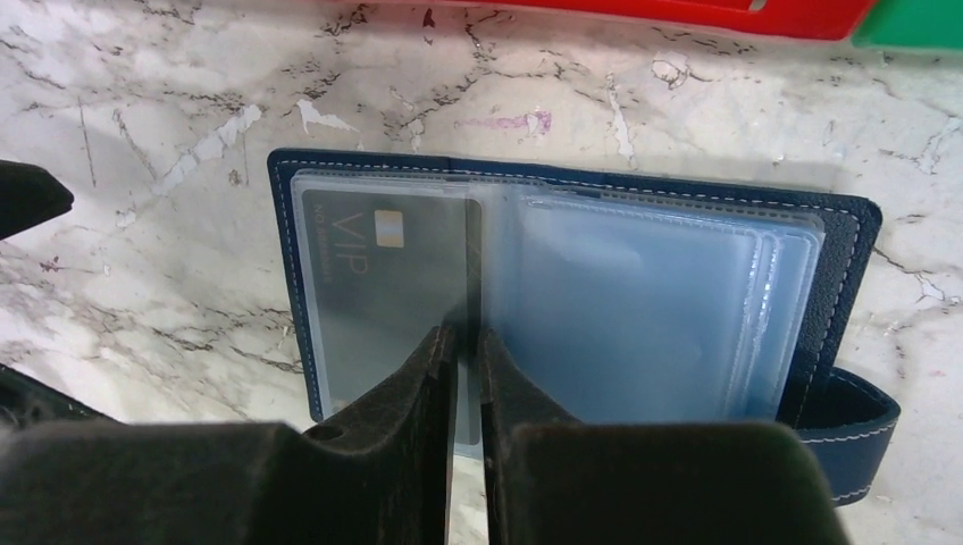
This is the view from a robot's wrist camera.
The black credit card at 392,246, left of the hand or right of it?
left
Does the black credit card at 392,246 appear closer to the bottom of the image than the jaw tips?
no
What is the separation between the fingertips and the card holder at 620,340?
4.5 centimetres
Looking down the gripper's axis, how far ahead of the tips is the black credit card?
1.7 centimetres
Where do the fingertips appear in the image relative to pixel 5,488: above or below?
above
